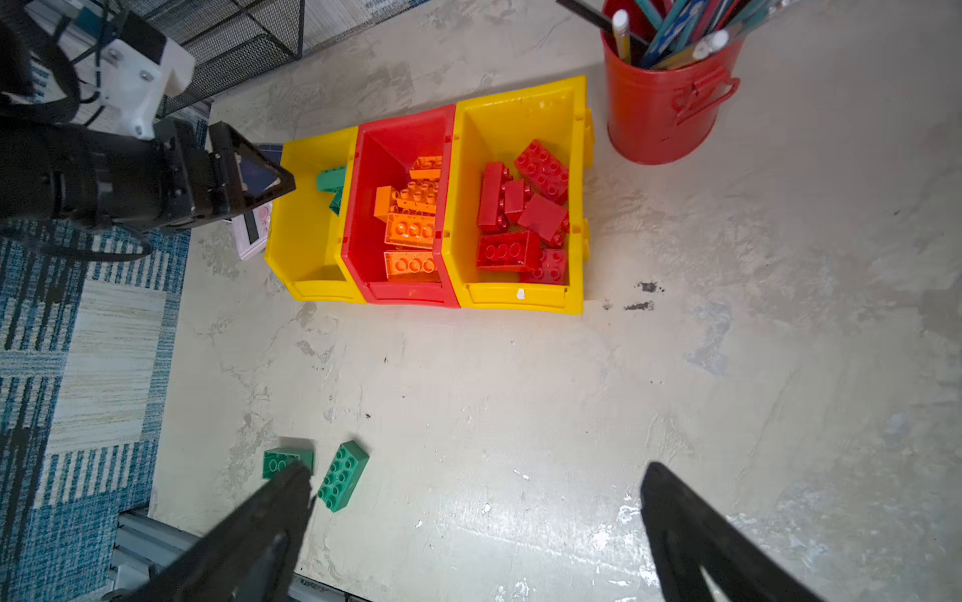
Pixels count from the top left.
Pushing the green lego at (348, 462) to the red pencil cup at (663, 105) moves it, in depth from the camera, closer
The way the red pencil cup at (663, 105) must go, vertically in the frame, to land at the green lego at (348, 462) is down.
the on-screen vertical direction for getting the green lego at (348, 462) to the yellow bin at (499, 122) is up
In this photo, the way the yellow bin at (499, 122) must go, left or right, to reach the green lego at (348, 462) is left.
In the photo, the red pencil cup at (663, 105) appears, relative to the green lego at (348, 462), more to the right.
